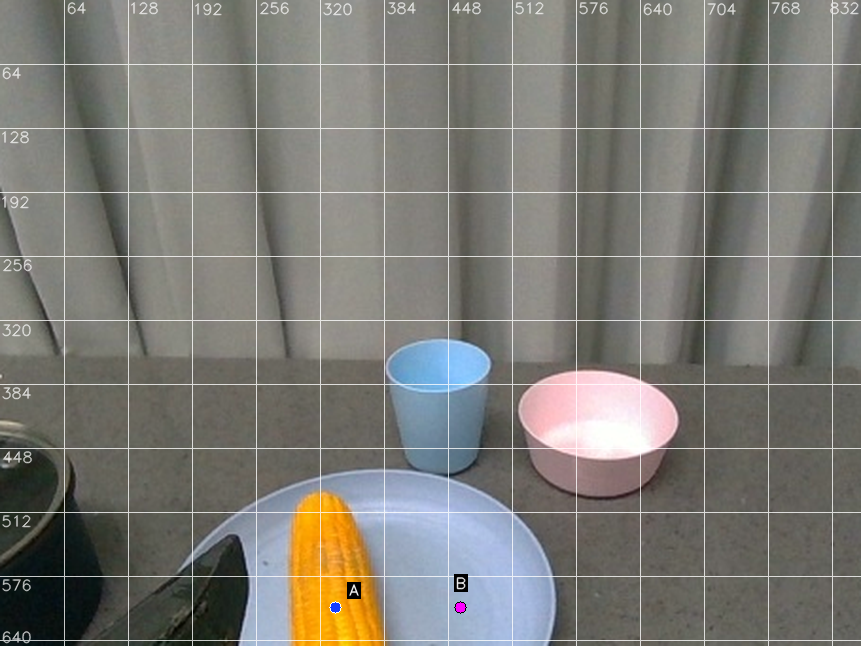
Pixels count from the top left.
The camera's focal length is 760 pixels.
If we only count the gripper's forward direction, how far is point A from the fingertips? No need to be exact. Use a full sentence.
Looking down the gripper's axis, the fingertips are behind point A by 0.21 m.
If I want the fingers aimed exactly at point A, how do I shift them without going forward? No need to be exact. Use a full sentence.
The gripper is lined up with point A once it moves 0.08 m to the left and 0.23 m down.
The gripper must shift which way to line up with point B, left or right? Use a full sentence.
In the photo, point B is found to the left of the gripper.
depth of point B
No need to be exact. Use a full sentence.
The estimated depth of point B from the camera is 0.45 m.
